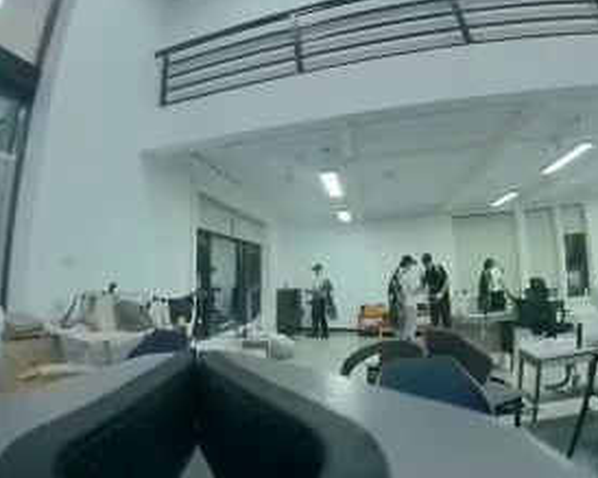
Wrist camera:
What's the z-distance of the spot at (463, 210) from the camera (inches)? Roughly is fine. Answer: ~375 inches
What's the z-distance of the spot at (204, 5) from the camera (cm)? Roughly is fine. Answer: ~446 centimeters
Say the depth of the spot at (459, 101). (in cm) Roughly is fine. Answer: ~354 centimeters
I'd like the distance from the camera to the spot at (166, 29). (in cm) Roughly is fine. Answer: ~454 centimeters
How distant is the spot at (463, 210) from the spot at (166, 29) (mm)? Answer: ~8914 millimeters
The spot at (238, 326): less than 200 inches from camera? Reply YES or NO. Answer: NO
